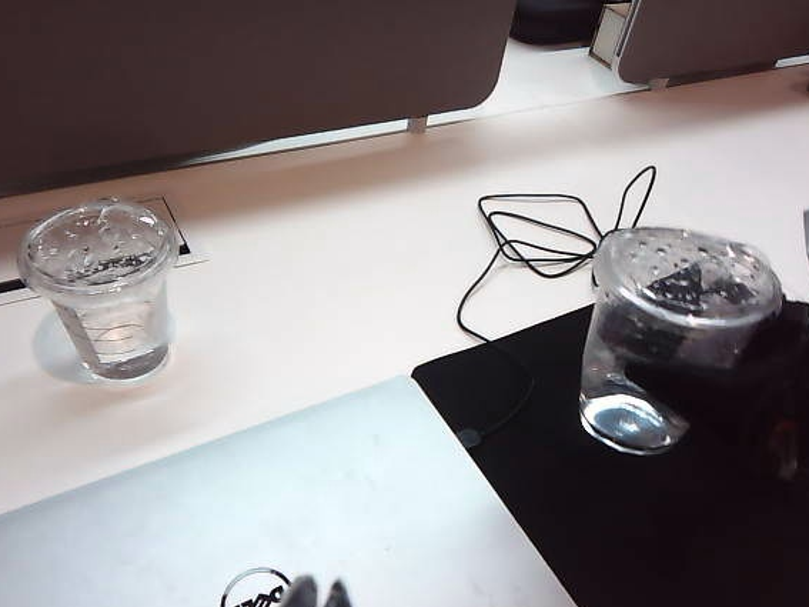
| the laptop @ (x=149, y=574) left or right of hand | left |
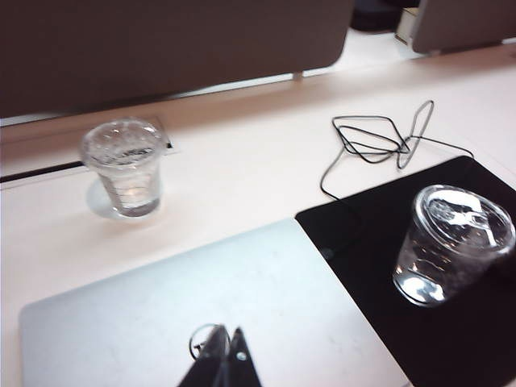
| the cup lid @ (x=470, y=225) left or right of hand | right |
